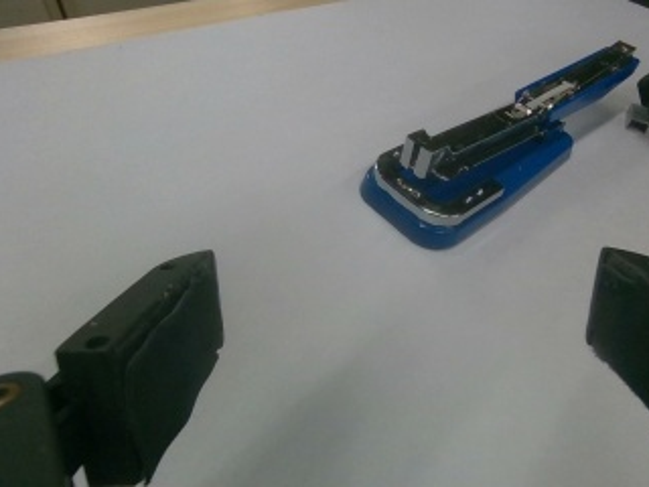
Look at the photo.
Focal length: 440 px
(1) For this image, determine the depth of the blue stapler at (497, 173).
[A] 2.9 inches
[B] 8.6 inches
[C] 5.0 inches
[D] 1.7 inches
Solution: B
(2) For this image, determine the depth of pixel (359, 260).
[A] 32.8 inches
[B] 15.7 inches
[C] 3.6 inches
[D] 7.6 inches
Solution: D
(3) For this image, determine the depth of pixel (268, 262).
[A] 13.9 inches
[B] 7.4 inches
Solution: B
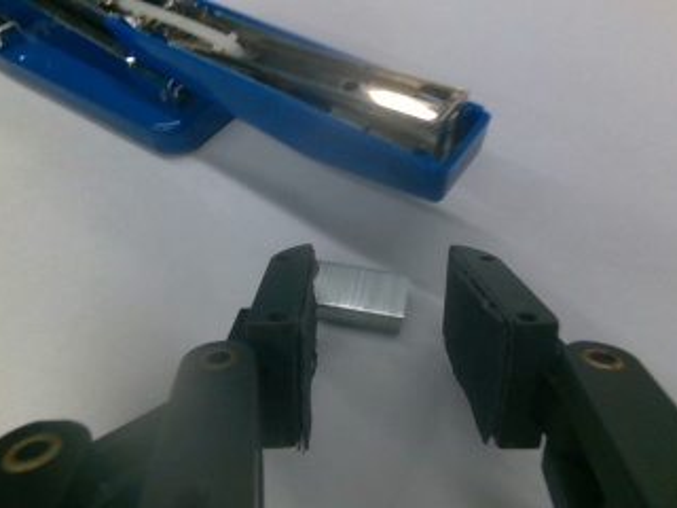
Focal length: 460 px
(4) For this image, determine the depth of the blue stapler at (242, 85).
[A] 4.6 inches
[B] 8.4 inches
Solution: A
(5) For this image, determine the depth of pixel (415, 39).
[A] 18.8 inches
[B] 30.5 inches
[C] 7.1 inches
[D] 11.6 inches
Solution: C
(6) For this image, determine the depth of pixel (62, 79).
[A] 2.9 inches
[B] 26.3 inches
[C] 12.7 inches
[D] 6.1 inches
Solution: D
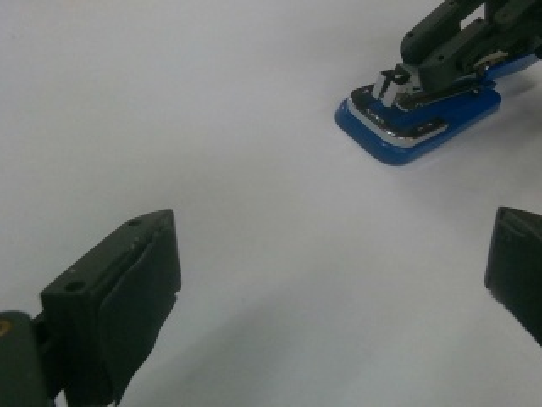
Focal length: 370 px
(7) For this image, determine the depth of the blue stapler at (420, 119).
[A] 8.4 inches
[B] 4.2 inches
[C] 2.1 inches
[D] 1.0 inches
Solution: A
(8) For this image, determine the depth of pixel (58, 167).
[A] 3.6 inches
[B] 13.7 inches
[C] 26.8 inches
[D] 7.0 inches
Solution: D
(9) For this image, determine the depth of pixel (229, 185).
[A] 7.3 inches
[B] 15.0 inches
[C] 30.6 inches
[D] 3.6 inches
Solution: A
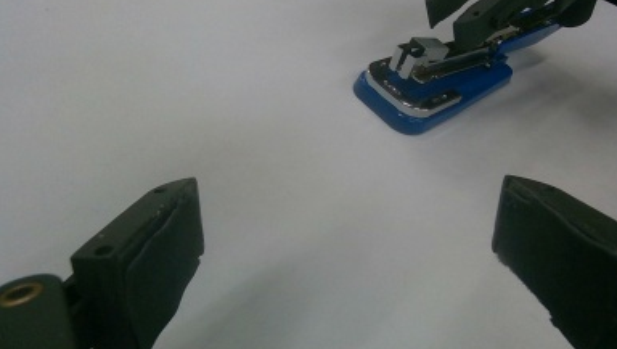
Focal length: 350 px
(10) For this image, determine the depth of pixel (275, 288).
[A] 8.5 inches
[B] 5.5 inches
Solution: B
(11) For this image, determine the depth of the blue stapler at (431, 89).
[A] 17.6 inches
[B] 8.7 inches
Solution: B
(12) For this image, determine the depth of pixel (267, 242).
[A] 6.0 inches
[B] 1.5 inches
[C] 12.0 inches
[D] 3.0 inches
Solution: A
